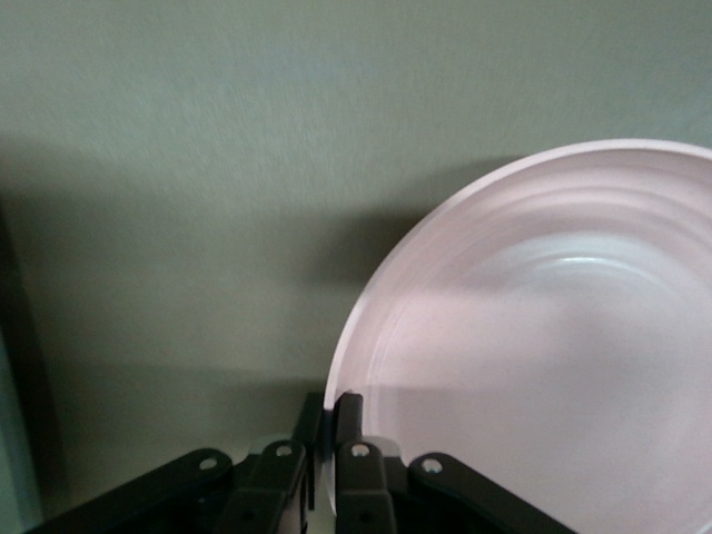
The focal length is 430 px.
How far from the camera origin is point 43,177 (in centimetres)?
16.8

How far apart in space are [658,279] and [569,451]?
78 mm

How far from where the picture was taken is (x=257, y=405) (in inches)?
7.17

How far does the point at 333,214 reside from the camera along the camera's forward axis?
0.17 meters

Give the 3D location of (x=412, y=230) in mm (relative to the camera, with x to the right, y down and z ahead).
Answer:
(19, -15, 158)

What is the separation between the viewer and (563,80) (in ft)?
0.51

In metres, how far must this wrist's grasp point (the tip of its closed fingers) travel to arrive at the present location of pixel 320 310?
0.05

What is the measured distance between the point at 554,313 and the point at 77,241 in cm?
19.2

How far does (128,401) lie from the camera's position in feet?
0.60

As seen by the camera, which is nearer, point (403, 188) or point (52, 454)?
point (403, 188)

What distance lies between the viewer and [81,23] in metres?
0.16

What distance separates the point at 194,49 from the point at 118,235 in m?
0.08

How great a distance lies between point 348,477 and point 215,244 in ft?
0.34

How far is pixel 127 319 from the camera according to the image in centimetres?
17.7

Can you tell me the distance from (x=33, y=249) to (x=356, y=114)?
0.462 feet

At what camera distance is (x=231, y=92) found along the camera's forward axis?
0.16 m

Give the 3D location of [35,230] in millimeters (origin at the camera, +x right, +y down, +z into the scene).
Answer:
(-131, -17, 172)

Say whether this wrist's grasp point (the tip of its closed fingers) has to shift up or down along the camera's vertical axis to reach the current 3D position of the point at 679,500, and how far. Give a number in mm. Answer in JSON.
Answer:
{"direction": "down", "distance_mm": 32}

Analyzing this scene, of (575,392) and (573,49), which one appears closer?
(573,49)

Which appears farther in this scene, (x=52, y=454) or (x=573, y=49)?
(x=52, y=454)

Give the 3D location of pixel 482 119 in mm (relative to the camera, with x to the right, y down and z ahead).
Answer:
(45, -56, 158)

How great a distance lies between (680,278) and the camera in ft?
0.53

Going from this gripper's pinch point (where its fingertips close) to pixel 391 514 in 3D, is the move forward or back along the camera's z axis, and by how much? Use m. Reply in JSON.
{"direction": "back", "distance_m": 0.077}

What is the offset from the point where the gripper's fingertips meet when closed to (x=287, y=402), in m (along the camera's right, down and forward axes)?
(-0.020, -0.007, 0.017)

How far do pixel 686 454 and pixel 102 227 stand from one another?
0.831 ft
